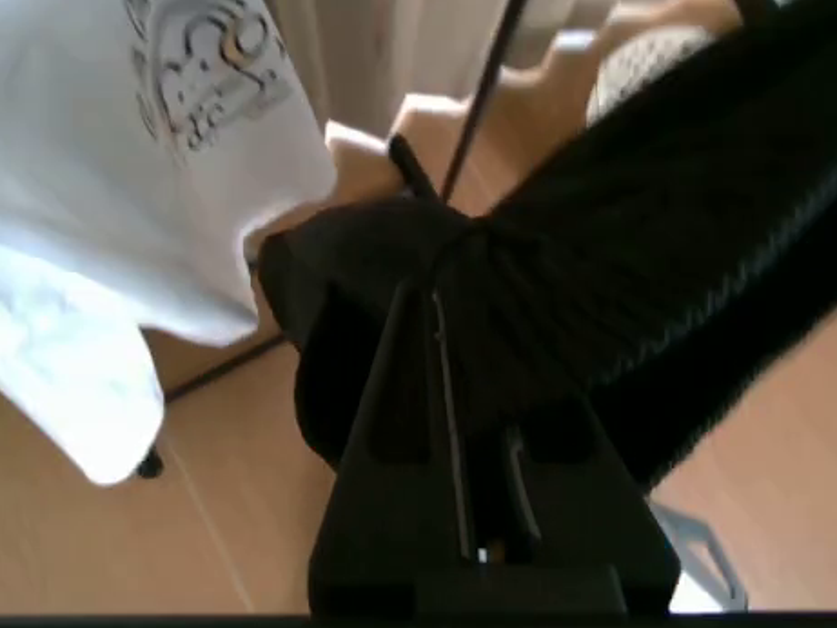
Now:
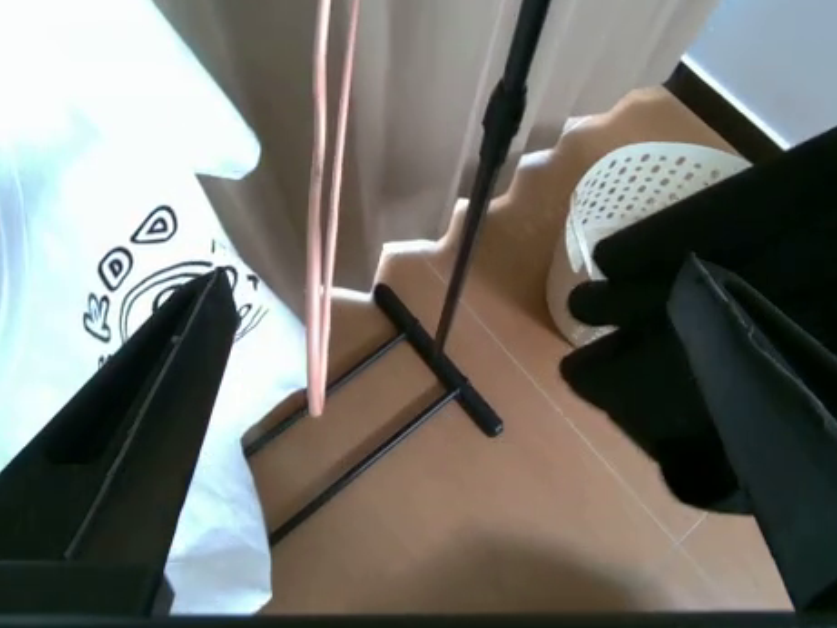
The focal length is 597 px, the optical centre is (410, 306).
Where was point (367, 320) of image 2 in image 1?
[379, 168]
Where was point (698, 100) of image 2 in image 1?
[754, 10]
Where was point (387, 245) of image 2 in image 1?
[410, 97]
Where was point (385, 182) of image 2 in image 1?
[421, 22]
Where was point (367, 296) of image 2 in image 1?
[382, 145]
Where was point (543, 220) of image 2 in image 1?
[570, 104]
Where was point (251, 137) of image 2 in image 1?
out of view
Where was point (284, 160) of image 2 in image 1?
out of view
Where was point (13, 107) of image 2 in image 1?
out of view
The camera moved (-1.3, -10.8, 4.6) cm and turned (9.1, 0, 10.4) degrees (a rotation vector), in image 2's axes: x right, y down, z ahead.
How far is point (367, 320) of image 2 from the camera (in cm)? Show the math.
Match in image 1: (379, 168)
Lens distortion: small
Without the rotation = (379, 168) rotated by (-9.1, 0, -10.4) degrees = (364, 272)
Shift in y = 272 - 320 = -48 px
Pixels from centre = 272 - 306 = -34 px
Depth = (focal length * move down - pixels from centre * move ahead) / shift = (597 * (-10.8) - (-34) * 4.6) / (-48) = (-6447.6 - (-156.4)) / (-48) = -6291.2 / (-48) = 131.1 cm
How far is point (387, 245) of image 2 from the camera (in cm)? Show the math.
Match in image 1: (410, 97)
Lens distortion: small
Without the rotation = (410, 97) rotated by (-9.1, 0, -10.4) degrees = (382, 201)
Shift in y = 201 - 245 = -44 px
Pixels from centre = 201 - 306 = -105 px
Depth = (focal length * move down - pixels from centre * move ahead) / shift = (597 * (-10.8) - (-105) * 4.6) / (-44) = (-6447.6 - (-483)) / (-44) = -5964.6 / (-44) = 135.6 cm
